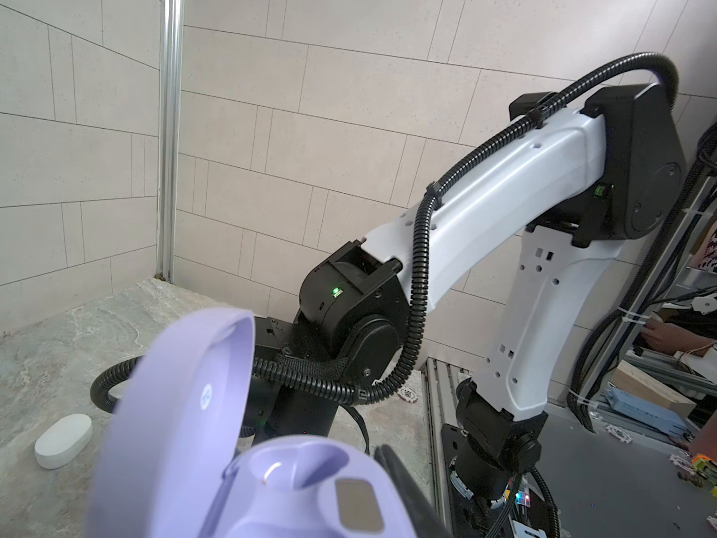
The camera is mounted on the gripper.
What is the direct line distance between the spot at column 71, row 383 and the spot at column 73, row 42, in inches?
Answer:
About 20.9 inches, straight-line.
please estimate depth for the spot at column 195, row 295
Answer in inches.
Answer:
28.5 inches from the camera.
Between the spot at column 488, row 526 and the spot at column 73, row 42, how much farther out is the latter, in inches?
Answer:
It's 2.9 inches deeper.
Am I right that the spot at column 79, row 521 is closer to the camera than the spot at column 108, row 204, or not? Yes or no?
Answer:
Yes
